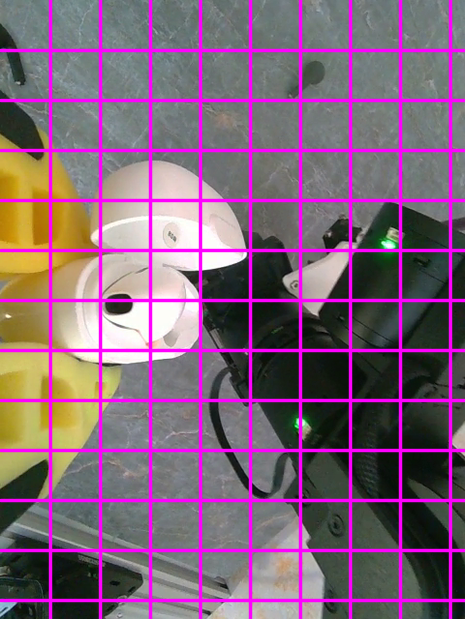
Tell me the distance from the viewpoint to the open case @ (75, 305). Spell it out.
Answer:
Six centimetres
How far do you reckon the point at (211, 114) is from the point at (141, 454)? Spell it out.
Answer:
Thirty-four centimetres
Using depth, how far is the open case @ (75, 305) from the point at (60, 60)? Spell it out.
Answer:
Twenty-three centimetres
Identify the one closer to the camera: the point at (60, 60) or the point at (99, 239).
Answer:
The point at (99, 239)
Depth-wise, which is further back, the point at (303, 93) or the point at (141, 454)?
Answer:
The point at (141, 454)
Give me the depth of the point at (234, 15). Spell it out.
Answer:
Twenty-six centimetres
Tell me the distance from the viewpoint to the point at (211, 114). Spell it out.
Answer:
Twenty-eight centimetres
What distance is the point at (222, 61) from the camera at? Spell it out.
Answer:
Twenty-seven centimetres
